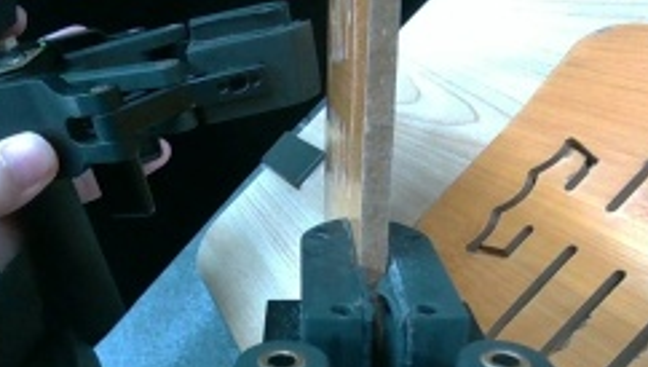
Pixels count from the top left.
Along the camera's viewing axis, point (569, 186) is 16.8 centimetres out.
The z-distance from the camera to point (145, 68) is 17.5 centimetres.
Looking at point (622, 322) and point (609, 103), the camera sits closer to point (622, 322).
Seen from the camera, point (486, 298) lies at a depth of 16.0 centimetres.
